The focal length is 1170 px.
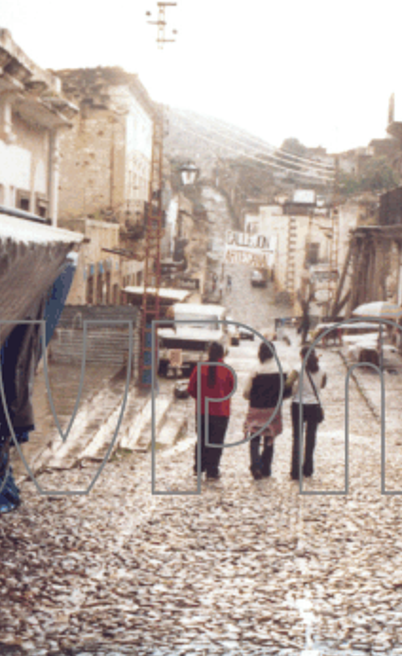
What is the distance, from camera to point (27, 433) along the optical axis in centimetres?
847

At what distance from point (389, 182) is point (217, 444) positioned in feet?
87.4

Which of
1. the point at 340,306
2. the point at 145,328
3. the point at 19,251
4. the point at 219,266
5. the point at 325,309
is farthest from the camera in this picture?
the point at 219,266

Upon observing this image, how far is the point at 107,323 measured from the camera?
436 inches

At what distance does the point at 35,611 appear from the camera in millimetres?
6046

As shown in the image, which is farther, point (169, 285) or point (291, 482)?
point (169, 285)

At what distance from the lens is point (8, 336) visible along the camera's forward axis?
7714 millimetres

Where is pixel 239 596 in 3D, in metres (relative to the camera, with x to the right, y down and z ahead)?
(0.22, 1.50, 6.41)

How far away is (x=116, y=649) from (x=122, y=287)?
11266 mm

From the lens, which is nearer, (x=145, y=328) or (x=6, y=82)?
(x=6, y=82)

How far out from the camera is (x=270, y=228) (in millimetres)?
48971

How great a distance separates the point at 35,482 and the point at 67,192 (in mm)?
7498

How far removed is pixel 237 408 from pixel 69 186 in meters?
3.77

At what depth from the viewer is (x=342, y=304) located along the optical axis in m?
29.5

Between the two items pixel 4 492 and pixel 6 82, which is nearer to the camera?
pixel 4 492

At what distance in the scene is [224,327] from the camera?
59.5 ft

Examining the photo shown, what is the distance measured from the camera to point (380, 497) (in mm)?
9446

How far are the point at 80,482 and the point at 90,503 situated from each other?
0.84 metres

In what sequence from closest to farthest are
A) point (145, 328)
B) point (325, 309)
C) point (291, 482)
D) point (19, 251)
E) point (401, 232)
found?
point (19, 251), point (291, 482), point (145, 328), point (401, 232), point (325, 309)

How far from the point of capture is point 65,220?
1468 cm

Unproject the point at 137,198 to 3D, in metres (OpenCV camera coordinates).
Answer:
(-0.85, -1.74, 16.07)

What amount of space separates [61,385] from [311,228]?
34.1 m

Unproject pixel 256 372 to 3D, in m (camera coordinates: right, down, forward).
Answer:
(0.49, 0.39, 10.19)
